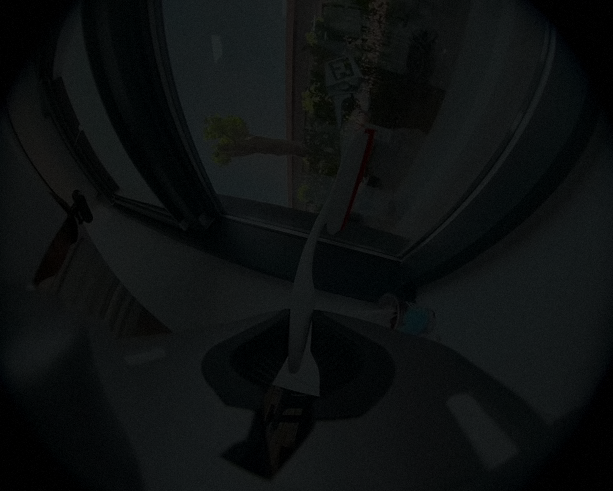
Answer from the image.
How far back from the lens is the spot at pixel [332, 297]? Looks like 0.356 meters.
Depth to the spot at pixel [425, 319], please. Somewhere near 0.237 meters.
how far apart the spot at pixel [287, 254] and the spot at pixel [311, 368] They're about 0.287 meters apart.
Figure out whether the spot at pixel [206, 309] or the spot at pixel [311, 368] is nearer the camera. The spot at pixel [311, 368] is nearer.
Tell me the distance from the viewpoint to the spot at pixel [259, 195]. The camera is 0.360 meters from the spot at pixel [259, 195].
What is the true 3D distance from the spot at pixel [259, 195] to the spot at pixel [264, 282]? roughly 0.232 meters
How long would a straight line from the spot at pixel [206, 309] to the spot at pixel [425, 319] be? Just about 0.534 meters.
